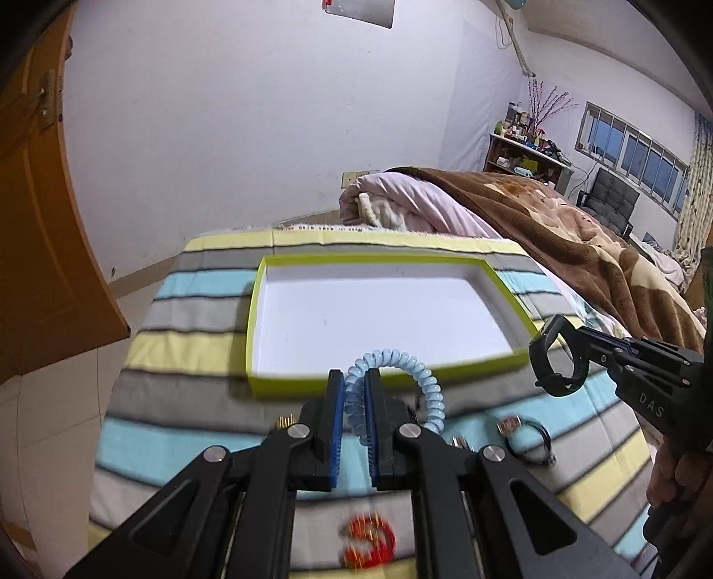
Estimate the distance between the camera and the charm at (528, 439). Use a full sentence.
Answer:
As far as I can tell, the charm at (528, 439) is 186mm from the camera.
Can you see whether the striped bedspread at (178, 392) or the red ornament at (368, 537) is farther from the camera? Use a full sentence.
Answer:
Depth comparison of the striped bedspread at (178, 392) and the red ornament at (368, 537): the farther is the striped bedspread.
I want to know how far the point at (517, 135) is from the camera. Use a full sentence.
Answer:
The z-distance from the camera to the point at (517, 135) is 1718mm.
